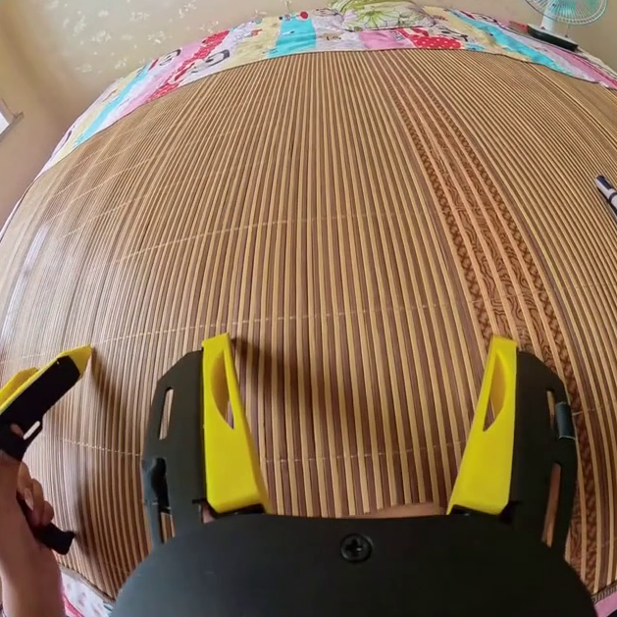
| the surface at 456,399 depth from viewpoint (centimeters) | 10.7 |
| real distance the surface at 309,539 to the surface at 419,467 (centimeters) | 7.7 |
| the surface at 410,299 depth from viewpoint (centimeters) | 13.4 |
| the surface at 419,467 depth estimate (centimeters) | 9.8 |
| depth order the surface at 309,539 vs the surface at 258,401 - farther | surface at 258,401 |
| the surface at 300,377 camera range (centimeters) | 12.8 |
| sensor-to-surface at 549,293 distance (centimeters) | 11.8 |
